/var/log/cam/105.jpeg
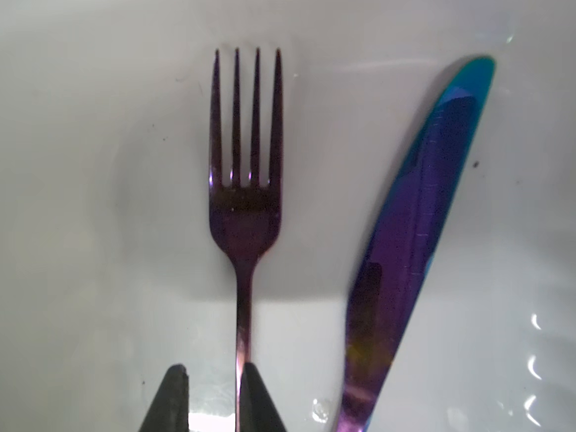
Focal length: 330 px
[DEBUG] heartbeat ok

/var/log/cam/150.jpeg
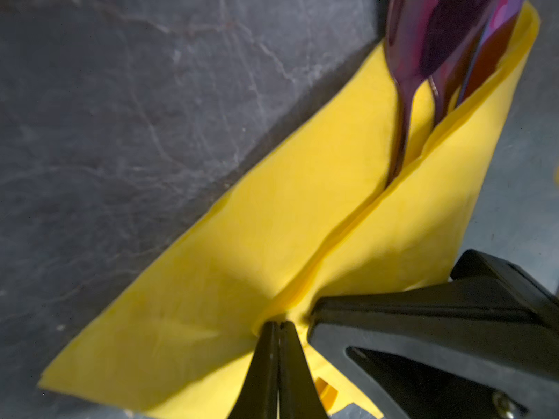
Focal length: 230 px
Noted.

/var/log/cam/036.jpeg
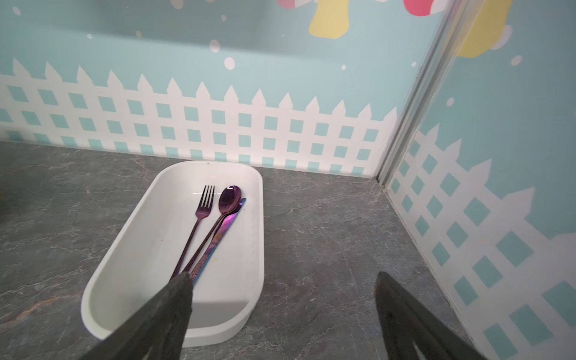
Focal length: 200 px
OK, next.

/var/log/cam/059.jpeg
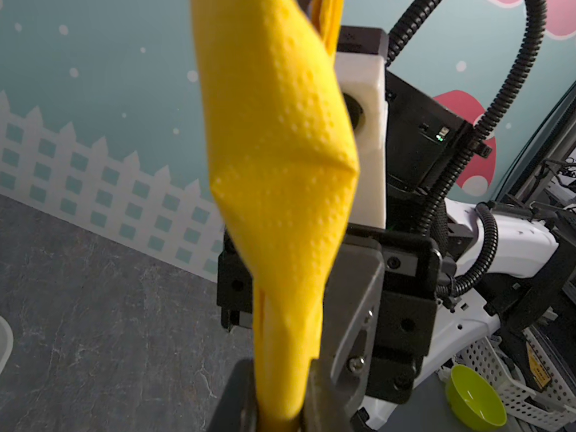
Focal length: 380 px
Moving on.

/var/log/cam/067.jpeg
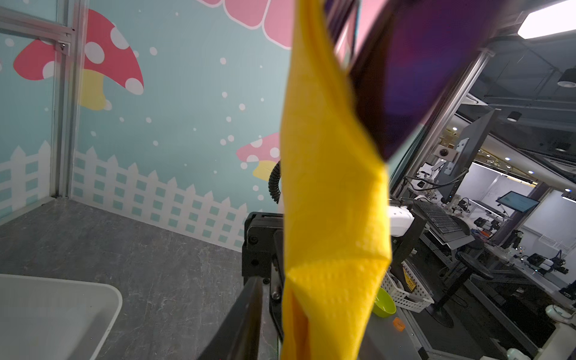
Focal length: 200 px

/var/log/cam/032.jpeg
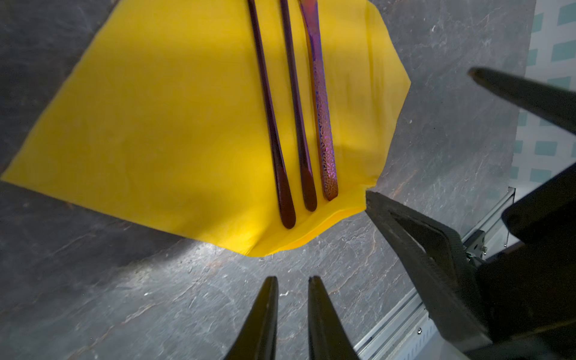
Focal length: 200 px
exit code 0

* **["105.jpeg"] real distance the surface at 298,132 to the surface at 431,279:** 6.3 cm
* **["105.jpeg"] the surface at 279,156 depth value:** 10.7 cm
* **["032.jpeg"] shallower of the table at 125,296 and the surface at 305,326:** The table at 125,296
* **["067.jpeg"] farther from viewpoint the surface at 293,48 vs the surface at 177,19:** The surface at 177,19
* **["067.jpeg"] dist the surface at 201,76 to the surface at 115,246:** 49.3 cm
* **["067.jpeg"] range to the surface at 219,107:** 59.3 cm
